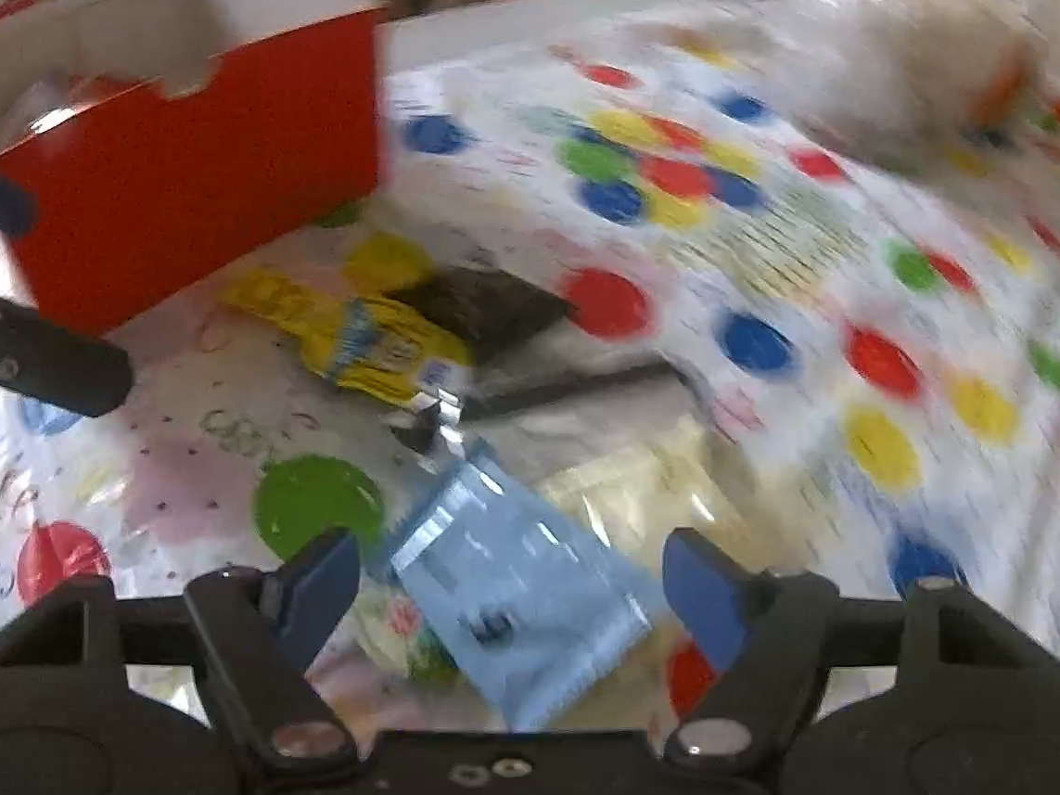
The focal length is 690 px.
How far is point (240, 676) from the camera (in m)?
0.065
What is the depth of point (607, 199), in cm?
37.9
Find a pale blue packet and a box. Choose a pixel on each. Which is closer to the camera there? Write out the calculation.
Pale blue packet: at (530, 604), depth ~ 18.7 cm
Box: at (237, 126), depth ~ 27.6 cm
Depths: 18.7 < 27.6
Answer: pale blue packet
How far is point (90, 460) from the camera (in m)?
0.235
